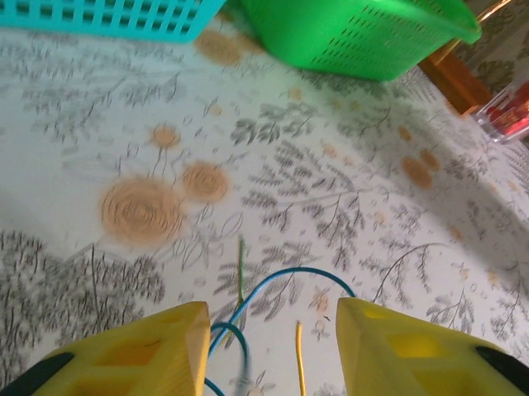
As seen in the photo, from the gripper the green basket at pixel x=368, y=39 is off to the right.
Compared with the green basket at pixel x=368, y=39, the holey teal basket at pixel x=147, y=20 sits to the left in the photo.
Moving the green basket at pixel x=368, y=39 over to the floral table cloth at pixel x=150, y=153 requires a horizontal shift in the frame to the left.
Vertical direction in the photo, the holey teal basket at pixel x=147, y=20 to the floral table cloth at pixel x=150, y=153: down.
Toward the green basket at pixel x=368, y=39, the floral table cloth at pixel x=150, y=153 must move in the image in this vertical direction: up.
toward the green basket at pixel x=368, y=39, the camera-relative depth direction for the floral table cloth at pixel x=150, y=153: farther
